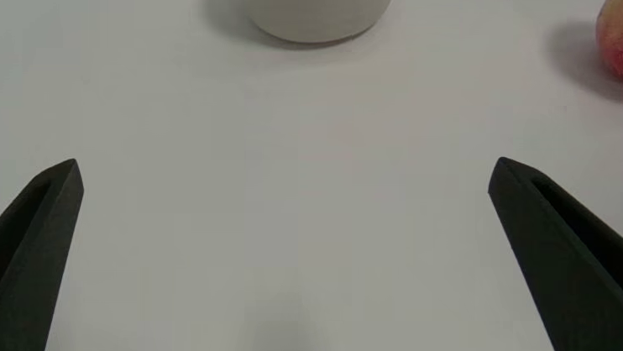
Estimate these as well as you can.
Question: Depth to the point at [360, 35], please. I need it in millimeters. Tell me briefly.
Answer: About 360 mm.

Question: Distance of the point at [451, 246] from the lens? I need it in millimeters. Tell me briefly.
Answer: Roughly 251 mm from the viewpoint.

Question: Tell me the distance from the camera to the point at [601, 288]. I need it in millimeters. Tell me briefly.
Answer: 87 mm or so.

